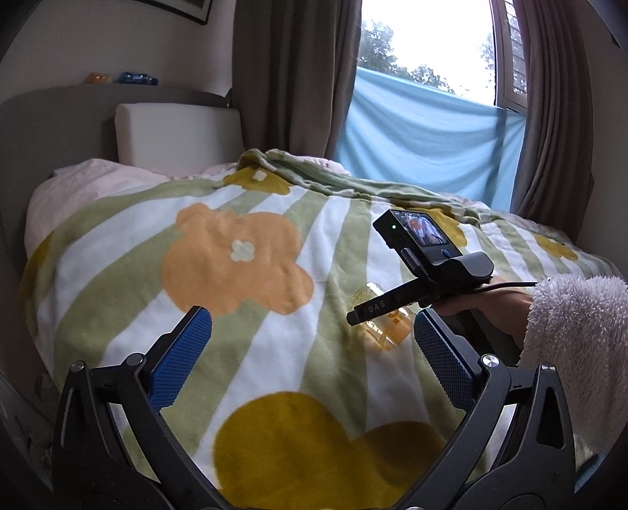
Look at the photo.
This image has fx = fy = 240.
Depth check: is the point at [280, 49] in front of the point at [313, 321] from the camera's point of view? -> Nope.
Distance of the point at [336, 231] from the lens? -> Close to 558 mm.
Which one is more distant from the lens: the point at [271, 178] or the point at [343, 299]? -> The point at [271, 178] is the more distant one.
